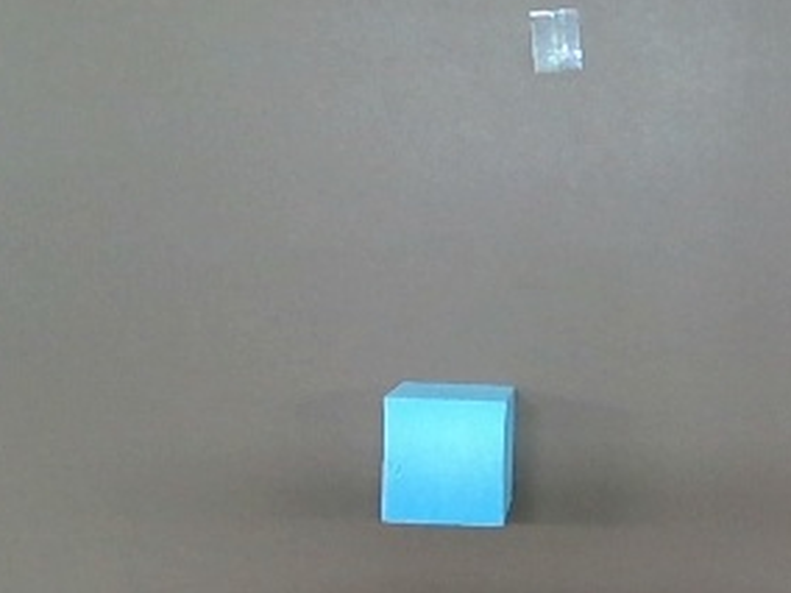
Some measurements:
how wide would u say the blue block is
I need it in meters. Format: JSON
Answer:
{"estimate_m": 0.060}
